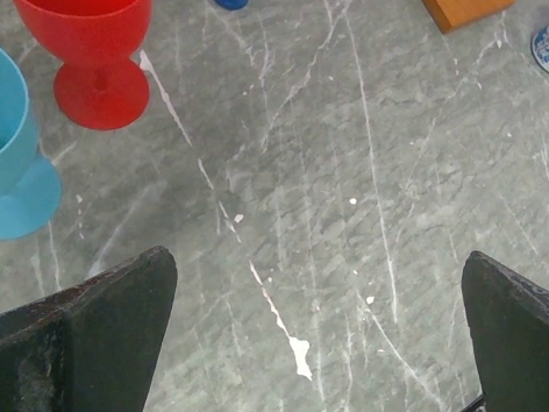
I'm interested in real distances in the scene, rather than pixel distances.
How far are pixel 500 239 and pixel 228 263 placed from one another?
292 millimetres

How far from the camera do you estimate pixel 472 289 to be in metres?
0.13

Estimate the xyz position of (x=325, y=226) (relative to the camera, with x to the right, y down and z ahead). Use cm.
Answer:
(4.9, 1.9, 47.0)

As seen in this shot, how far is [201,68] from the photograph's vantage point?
0.48 meters

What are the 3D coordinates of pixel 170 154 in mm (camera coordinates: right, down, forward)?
(-89, -45, 451)

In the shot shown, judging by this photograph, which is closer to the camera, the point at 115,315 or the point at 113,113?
the point at 115,315

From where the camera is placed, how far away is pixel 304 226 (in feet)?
1.52

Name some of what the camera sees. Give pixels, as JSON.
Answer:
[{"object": "red cup", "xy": [78, 7]}]

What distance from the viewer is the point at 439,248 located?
494 millimetres

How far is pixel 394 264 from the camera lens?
477 mm

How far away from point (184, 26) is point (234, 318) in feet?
0.90

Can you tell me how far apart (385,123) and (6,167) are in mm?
356

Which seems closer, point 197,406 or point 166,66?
point 197,406

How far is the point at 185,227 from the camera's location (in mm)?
438

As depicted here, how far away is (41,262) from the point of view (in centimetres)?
40.5

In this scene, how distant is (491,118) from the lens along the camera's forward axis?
1.818ft

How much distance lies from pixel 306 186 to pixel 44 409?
1.296 ft

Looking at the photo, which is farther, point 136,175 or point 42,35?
point 136,175
